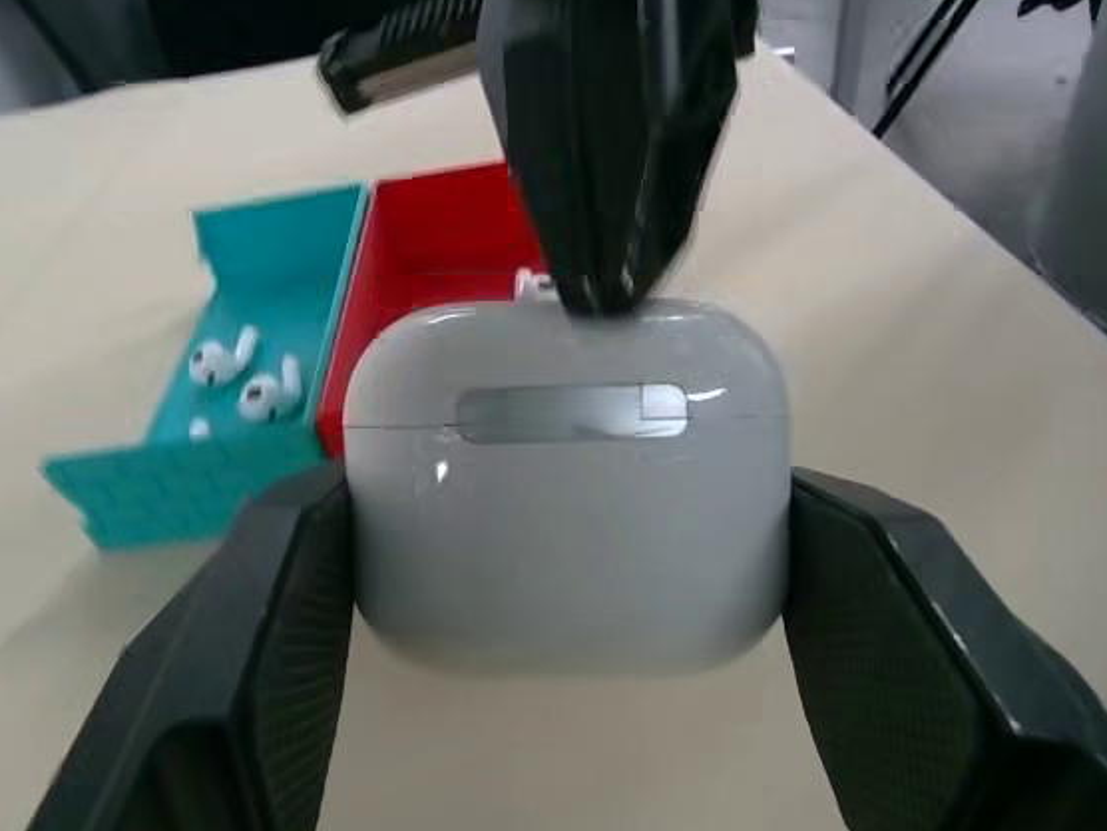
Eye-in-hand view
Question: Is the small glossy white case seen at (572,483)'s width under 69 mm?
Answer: Yes.

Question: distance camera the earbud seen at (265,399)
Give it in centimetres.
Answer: About 28.6 cm.

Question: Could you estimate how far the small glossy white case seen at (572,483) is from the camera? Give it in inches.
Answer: About 3.3 in.

